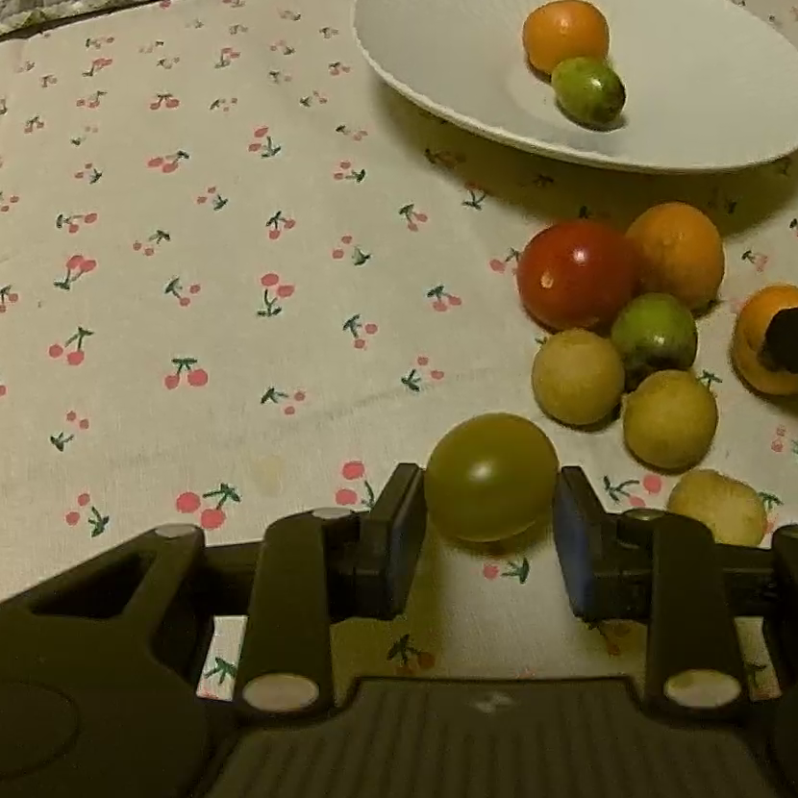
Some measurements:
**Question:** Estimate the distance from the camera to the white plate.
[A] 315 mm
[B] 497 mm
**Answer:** A

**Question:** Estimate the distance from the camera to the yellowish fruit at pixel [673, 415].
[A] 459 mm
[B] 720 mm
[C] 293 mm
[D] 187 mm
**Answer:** D

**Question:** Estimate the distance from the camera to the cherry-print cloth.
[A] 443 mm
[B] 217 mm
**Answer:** B

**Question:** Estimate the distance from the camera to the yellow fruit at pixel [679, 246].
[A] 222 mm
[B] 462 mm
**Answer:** A

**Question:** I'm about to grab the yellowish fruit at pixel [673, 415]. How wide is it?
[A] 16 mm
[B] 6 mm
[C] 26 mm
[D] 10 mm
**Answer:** C

